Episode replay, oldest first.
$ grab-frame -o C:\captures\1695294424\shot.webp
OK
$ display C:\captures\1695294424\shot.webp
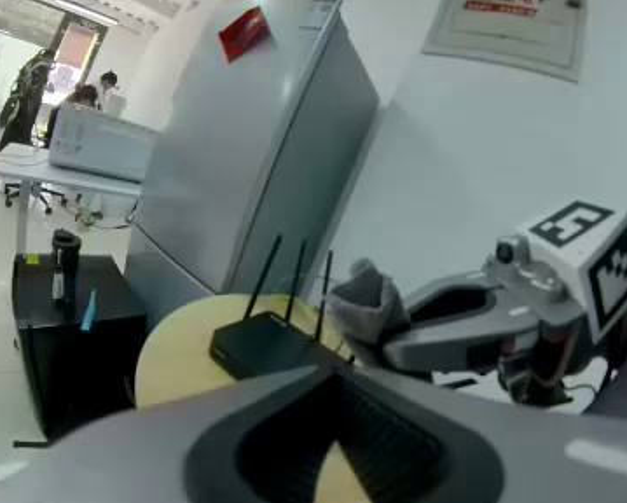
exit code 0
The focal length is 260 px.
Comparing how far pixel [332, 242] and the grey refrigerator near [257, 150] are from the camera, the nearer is the grey refrigerator near [257, 150].
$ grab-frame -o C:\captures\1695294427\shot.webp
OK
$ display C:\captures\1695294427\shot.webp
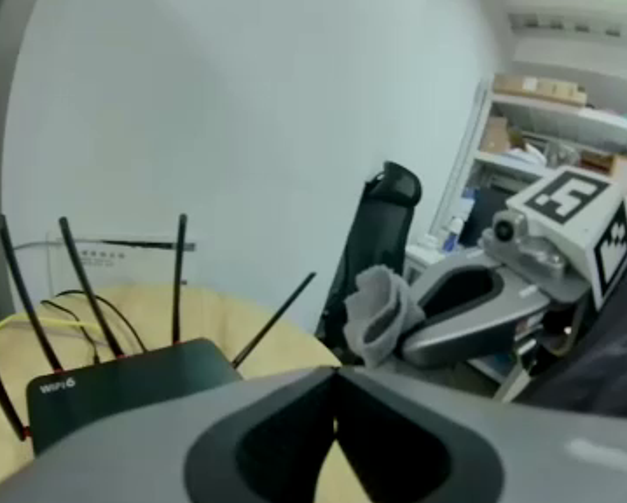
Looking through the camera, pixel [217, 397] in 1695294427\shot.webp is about 7.9 centimeters away.
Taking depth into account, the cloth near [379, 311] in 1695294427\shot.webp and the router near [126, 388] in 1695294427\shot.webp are 29.4 centimeters apart.
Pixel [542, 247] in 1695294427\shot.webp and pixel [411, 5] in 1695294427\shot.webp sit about 90.5 centimeters from each other.
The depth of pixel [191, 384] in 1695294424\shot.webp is 36.0 centimeters.
